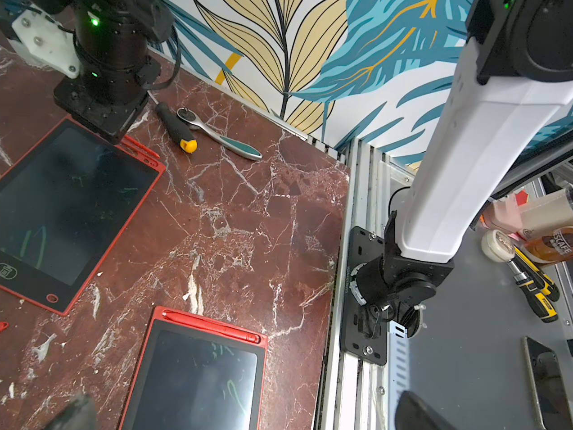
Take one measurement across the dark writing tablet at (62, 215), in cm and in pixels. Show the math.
Physical size: about 14.4 cm
Edge pixels: (3, 175), (110, 248)
Apparent size = sqrt((110 - 3)^2 + (248 - 175)^2) = 130 px
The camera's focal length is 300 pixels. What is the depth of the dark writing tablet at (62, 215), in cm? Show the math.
Depth = focal length * physical size / apparent size = 300 * 14.4 / 130 = 33.2 cm
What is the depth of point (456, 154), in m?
0.240
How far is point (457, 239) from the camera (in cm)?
30.5
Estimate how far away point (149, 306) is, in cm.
35.0
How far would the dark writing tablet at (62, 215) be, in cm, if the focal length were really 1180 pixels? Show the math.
Depth = focal length * physical size / apparent size = 1180 * 14.4 / 130 = 130.7 cm
